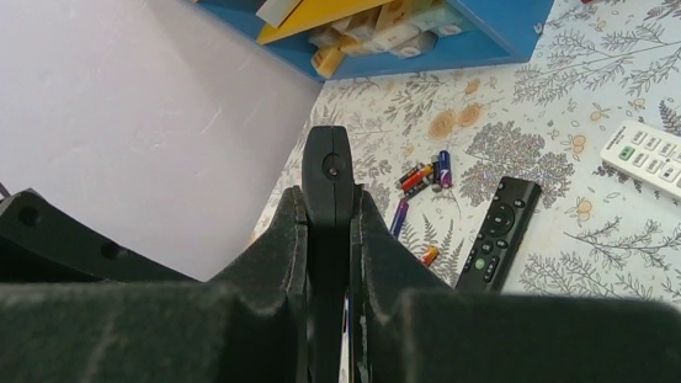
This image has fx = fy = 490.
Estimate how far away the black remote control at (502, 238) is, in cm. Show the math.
Physical size ≈ 3.5 cm
Edges: (480, 229), (519, 245)
Size in the image = sqrt((519 - 480)^2 + (245 - 229)^2) = 42 px
Distance = focal length * physical size / size in the image = 490 * 3.5 / 42 = 40.8 cm
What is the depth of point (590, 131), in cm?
39.0
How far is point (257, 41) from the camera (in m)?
0.86
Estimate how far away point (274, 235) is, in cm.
10.5
